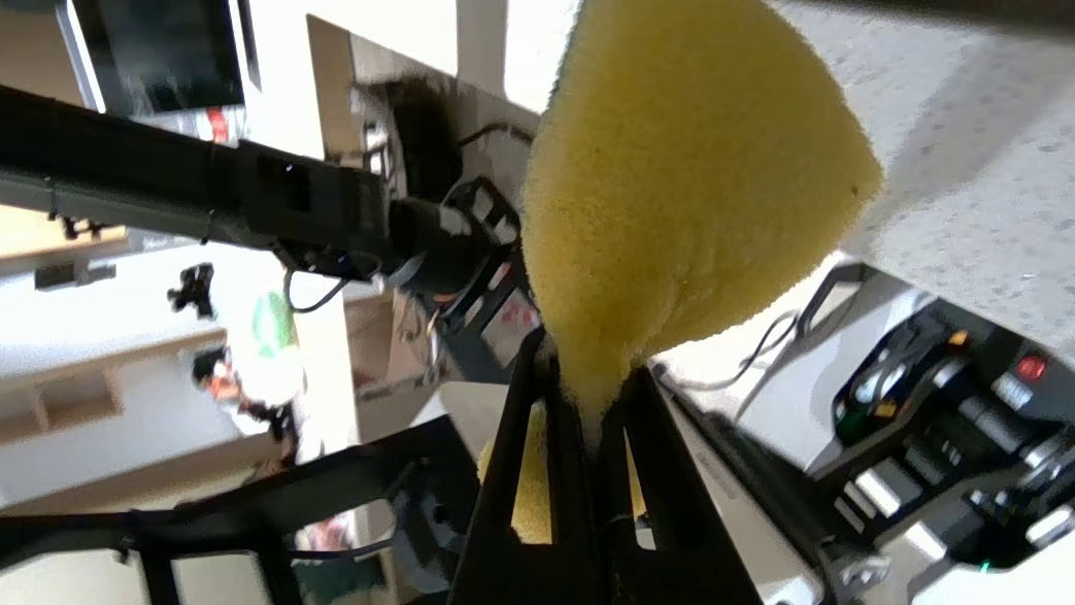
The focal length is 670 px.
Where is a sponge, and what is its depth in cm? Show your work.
Location: (677, 175)
Edge pixels: (525, 264), (815, 50)
Apparent span = √((815 - 525)² + (264 - 50)²) = 360 px
Physical span ≈ 5.2 cm
Depth = focal length · physical span / apparent span = 670 · 5.2 / 360 = 9.7 cm
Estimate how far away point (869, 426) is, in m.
0.987
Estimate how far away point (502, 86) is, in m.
0.522
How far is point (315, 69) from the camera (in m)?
1.088
